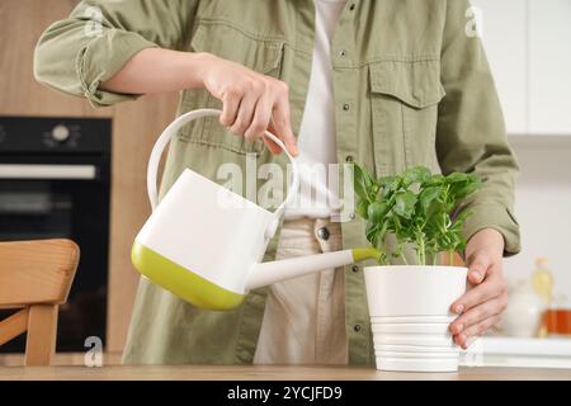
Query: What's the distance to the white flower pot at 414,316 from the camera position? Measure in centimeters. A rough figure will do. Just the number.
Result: 158
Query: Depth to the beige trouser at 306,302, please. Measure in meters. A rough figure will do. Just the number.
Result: 1.97
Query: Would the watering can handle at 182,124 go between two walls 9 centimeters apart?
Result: No
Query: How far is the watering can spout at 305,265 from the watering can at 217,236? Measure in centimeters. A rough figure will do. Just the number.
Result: 13
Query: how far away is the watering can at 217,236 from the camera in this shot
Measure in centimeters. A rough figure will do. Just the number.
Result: 163
